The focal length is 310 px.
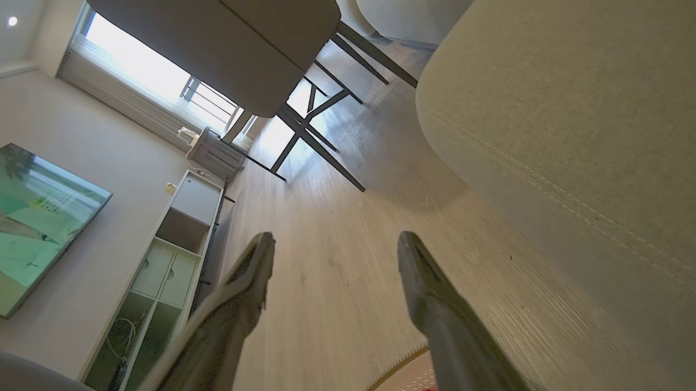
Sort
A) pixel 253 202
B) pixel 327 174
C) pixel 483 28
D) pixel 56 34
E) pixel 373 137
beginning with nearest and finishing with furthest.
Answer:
pixel 483 28, pixel 373 137, pixel 327 174, pixel 253 202, pixel 56 34

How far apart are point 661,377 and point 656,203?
342 mm

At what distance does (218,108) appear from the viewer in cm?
358.7

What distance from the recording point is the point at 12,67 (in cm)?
268.8

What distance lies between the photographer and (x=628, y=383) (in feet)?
1.245

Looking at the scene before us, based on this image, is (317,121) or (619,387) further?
(317,121)

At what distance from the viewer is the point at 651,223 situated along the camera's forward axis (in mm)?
176

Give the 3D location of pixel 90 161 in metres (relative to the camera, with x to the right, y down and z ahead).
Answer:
(-2.259, -0.302, 2.548)

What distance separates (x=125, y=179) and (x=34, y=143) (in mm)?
700

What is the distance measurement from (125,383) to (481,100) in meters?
1.932

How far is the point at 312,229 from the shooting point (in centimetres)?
131.4

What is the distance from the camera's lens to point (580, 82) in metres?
0.223

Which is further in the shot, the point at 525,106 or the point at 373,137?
the point at 373,137

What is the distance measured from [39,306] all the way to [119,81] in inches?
98.42

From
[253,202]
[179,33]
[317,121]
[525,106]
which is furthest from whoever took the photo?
[253,202]

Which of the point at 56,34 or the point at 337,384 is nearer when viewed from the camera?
the point at 337,384

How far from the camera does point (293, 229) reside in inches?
58.08

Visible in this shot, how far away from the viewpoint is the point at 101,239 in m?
2.098

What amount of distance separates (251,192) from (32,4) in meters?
2.789

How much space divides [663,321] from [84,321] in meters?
2.349

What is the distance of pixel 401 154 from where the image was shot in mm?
1037

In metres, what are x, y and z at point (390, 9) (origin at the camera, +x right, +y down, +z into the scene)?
(0.140, -0.621, 1.013)

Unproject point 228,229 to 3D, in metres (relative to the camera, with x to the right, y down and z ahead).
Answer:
(-1.014, 0.293, 2.576)
